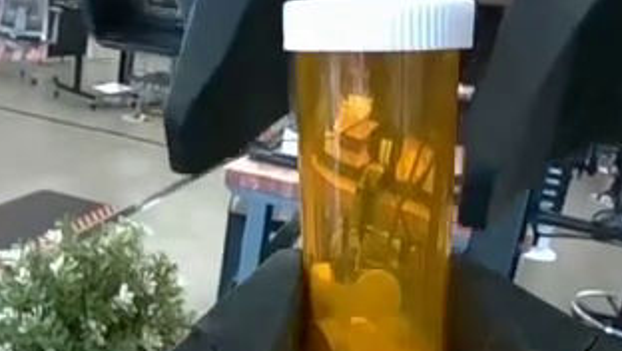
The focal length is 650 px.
At what distance from the camera does the orange medicine bottle near [376, 214] appear? Roughly is fine. Tell me briefly.

Approximately 9 cm.

At what distance from the camera does pixel [182, 236] appear? Roughly is fine. Tell me briefly.

Approximately 323 cm.

At what distance from the camera does pixel [136, 288] appear? Roughly is fine. Tell me briefly.

Approximately 50 cm.

At what distance from the camera does pixel [326, 136] appear? Roughly is fine. Tell me briefly.

Approximately 9 cm.

At what distance from the camera does pixel [515, 130] appear? Roughly is fine. Tell me briefly.

Approximately 11 cm.

At what distance from the camera does pixel [186, 88] appear? Roughly is fine. Tell me briefly.

Approximately 13 cm.

distance pixel [485, 302] and the orange medicine bottle near [376, 214]
Roughly is fine. Tell me briefly.

Around 2 cm, point to point.

